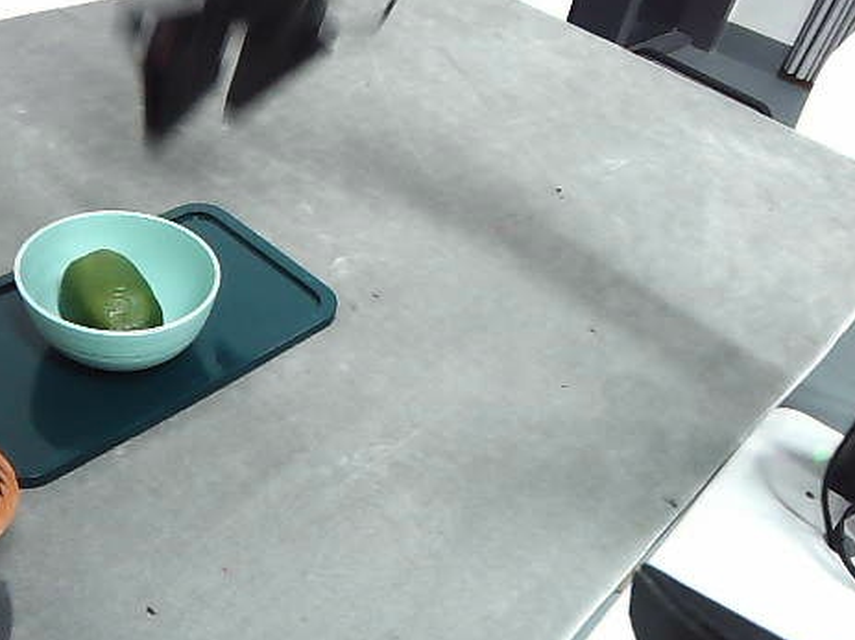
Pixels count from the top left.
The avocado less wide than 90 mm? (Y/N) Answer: Y
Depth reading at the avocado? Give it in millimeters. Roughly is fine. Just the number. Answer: 514
